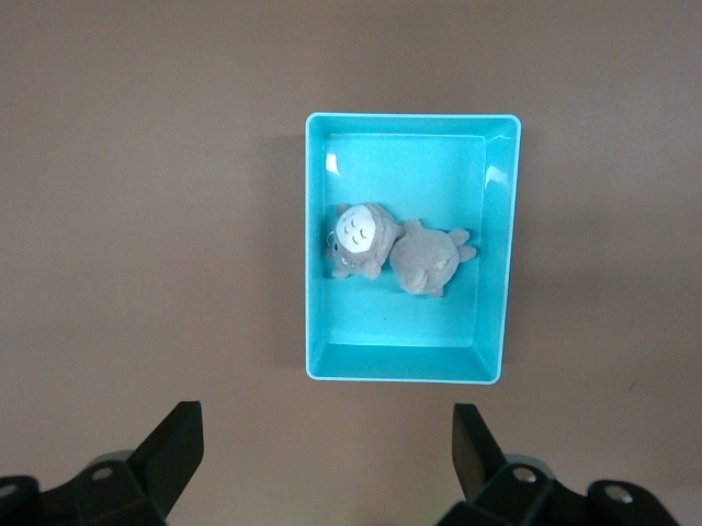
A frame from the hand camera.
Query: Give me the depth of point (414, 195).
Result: 589 mm
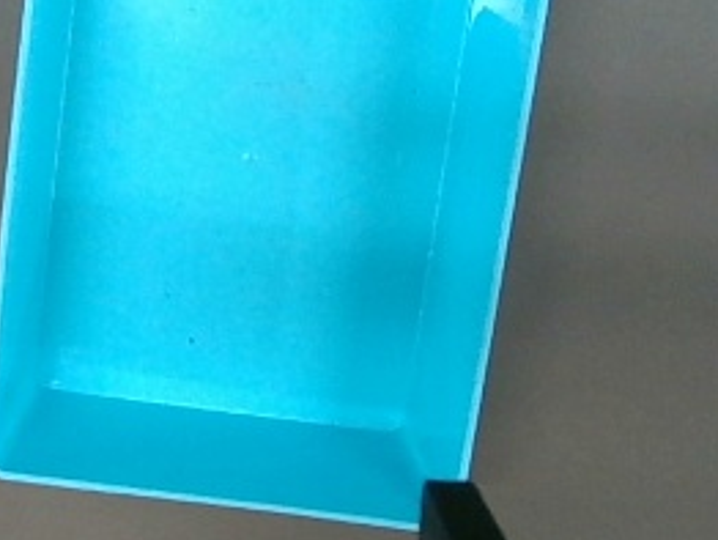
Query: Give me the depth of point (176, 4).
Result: 573 mm
